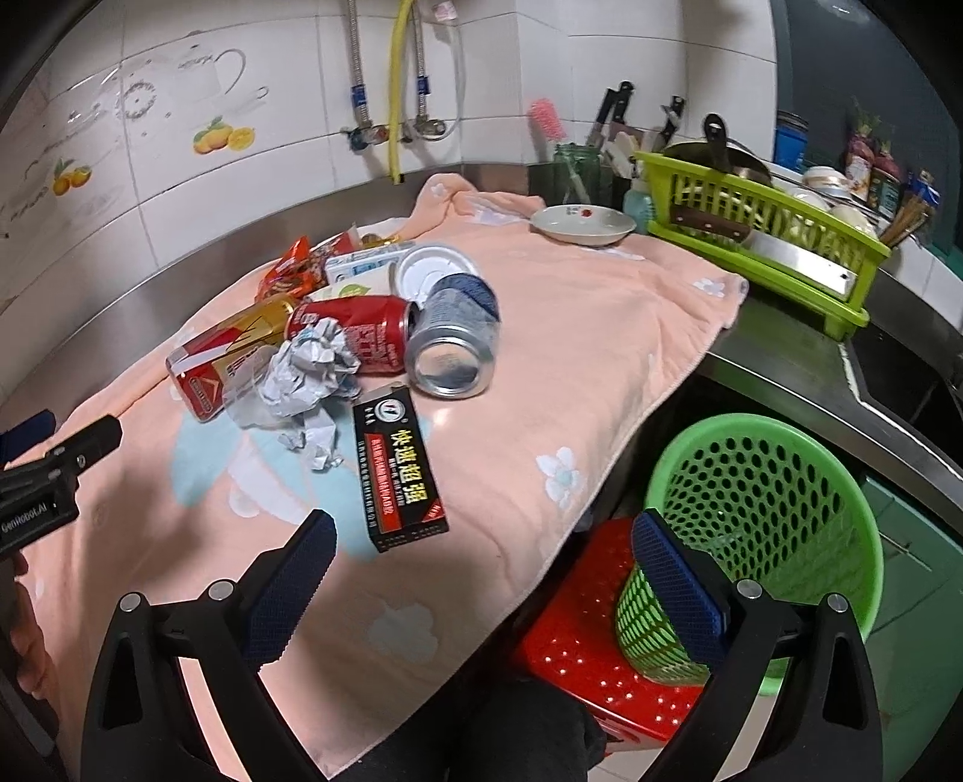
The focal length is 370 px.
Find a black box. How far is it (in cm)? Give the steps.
Pixel: (398, 470)
Edge pixels: (359, 476), (427, 456)
Size in the image = √((427 - 359)² + (476 - 456)²) = 71 px
True size ≈ 4.3 cm
Distance = focal length · true size / size in the image = 370 · 4.3 / 71 = 22.4 cm
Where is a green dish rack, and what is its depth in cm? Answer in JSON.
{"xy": [759, 223], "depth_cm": 36.6}
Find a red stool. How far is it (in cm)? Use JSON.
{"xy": [590, 656], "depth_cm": 36.6}
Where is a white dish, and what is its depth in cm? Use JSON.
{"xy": [584, 224], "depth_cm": 59.8}
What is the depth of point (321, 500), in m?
0.222
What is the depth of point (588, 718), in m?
0.236
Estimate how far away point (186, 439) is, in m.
0.264
